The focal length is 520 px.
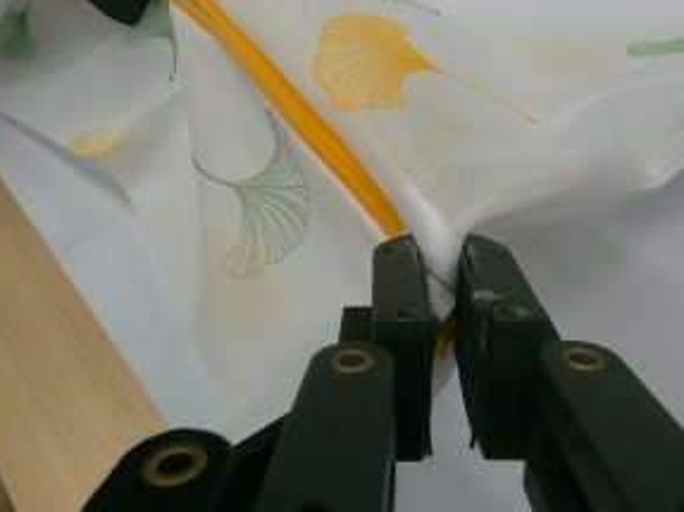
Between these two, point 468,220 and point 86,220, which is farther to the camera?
point 86,220

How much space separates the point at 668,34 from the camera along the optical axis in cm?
18.2

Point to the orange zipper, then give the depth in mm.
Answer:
[296, 110], 154 mm

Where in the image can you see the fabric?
[523,122]

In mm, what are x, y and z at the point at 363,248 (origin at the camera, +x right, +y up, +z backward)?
(7, 2, -149)

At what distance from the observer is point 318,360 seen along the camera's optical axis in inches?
2.90

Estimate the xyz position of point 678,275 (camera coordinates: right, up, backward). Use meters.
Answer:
(0.103, -0.006, -0.147)

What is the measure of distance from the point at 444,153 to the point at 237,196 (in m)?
0.088

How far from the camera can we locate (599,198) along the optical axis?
0.147m

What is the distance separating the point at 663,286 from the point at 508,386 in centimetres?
10.2

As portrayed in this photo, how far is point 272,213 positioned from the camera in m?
0.180

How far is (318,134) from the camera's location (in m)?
0.147

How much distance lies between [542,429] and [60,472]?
19.0 cm

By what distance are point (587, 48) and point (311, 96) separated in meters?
0.118

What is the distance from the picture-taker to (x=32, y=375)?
223 millimetres

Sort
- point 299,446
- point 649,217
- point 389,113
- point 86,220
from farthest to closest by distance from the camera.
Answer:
point 86,220, point 649,217, point 389,113, point 299,446

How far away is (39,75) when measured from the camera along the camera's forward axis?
1.018 feet

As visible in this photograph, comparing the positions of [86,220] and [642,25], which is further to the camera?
[86,220]

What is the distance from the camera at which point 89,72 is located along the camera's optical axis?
294 millimetres
